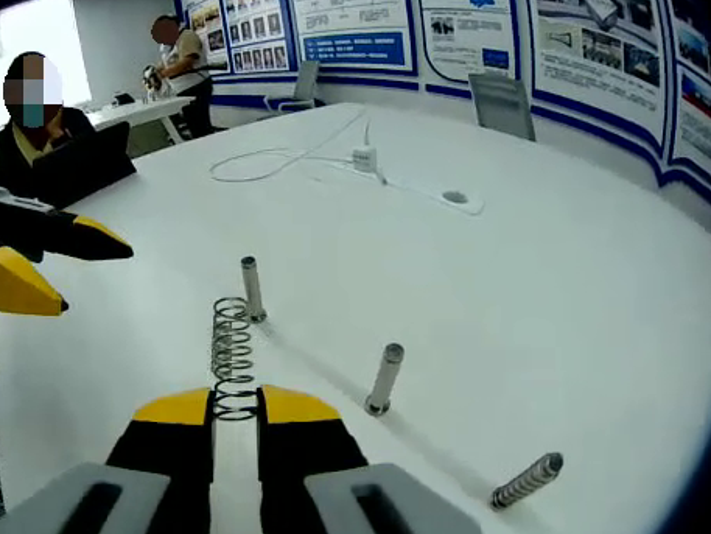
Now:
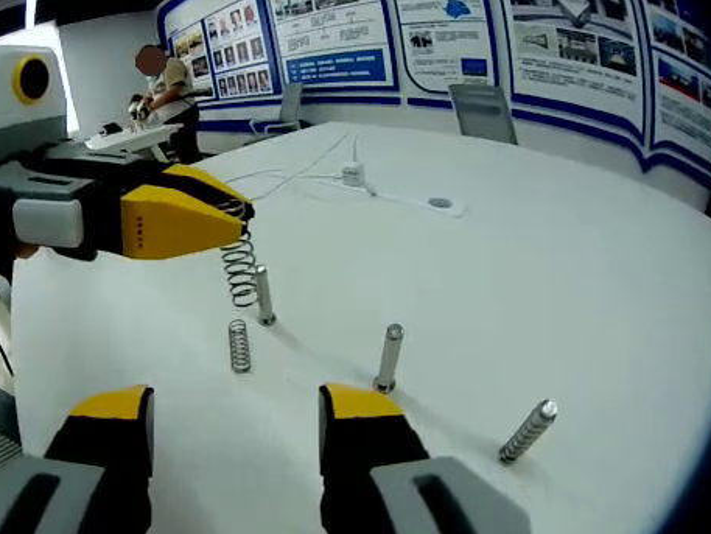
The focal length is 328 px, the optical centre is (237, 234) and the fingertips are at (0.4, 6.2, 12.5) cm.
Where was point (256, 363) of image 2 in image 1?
[239, 363]
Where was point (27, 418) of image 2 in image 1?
[2, 405]
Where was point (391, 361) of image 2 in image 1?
[387, 383]
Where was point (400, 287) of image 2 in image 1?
[405, 290]
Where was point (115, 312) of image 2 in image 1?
[102, 295]
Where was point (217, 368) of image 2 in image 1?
[196, 365]
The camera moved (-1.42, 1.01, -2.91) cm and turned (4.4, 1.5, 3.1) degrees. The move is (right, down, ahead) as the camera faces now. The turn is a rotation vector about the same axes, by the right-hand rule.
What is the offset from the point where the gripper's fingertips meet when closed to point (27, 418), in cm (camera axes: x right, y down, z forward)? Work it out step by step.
Same point in image 1: (2, 405)
Lens distortion: too large to triangulate
Depth by eye ≈ 21.3 cm
Right of the camera ≈ -18.7 cm
Down from the camera ≈ 16.3 cm
Offset = (right, down, depth) - fingertips = (-18.7, 16.3, 21.3) - (0.4, 6.2, 12.5) = (-19.1, 10.1, 8.8) cm
Between the fingers? no
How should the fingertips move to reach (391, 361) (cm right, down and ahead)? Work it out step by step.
Same point in image 1: (387, 383)
Lens distortion: noticeable, but triangulation still works here
Corrected for the turn = (387, 383) rotated by (-4.4, -1.5, -3.1) degrees = (391, 404)
Parallax in y = 404 - 361 = 43 px
Pixels from centre = 404 - 234 = 170 px
Depth = (focal length · move down - pixels from centre · move ahead) / parallax = (328 · 1.01 - 170 · (-2.91)) / 43 = (331.28 - (-494.7)) / 43 = 825.98 / 43 = 19.2 cm
Right of the camera ≈ 10.3 cm
Down from the camera ≈ 8.6 cm
Offset = (right, down, depth) - fingertips = (10.3, 8.6, 19.2) - (0.4, 6.2, 12.5) = (9.9, 2.4, 6.7) cm
Between the fingers? no
